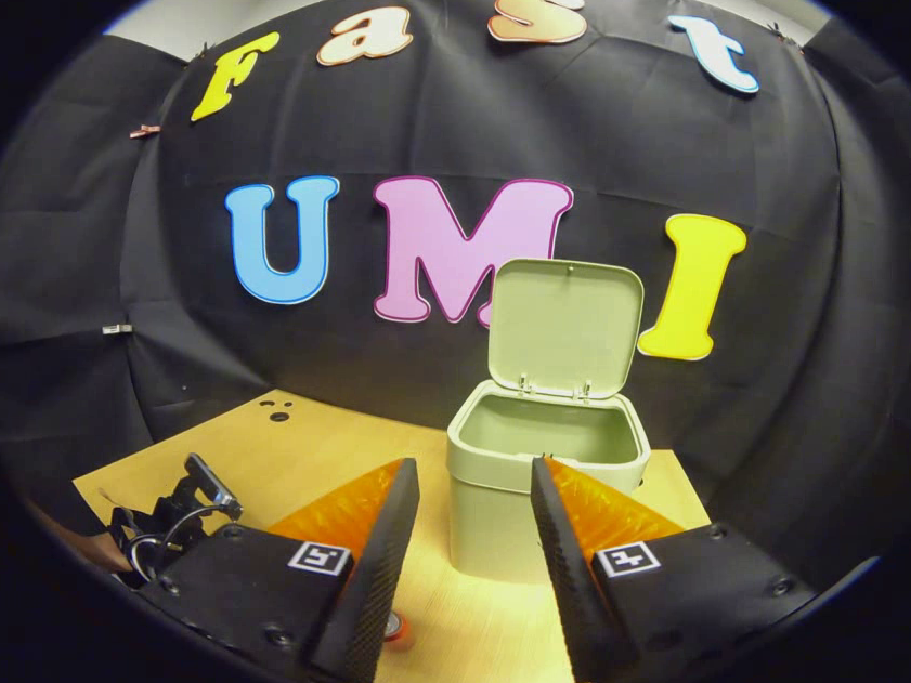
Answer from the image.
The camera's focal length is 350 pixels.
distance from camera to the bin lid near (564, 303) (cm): 43
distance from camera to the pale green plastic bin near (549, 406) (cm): 47
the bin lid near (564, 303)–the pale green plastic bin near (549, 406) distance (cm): 17
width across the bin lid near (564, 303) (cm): 20
